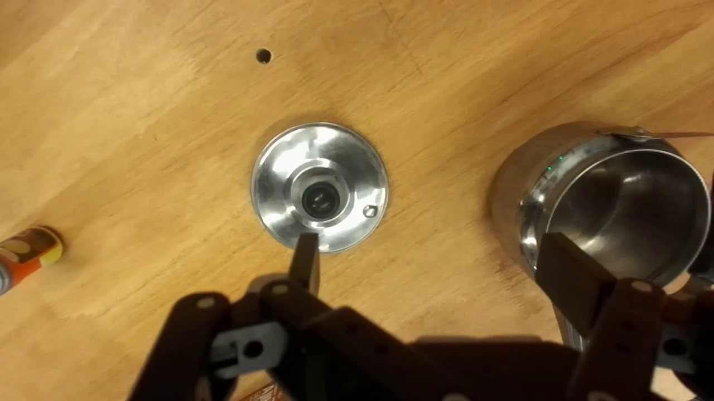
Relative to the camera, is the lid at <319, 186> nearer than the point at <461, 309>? yes
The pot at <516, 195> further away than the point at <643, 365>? yes
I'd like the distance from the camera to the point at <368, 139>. 11.2 inches
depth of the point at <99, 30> 10.0 inches
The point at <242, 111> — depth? 10.8 inches
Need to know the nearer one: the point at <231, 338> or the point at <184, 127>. the point at <231, 338>
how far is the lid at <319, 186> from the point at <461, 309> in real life 6.2 inches
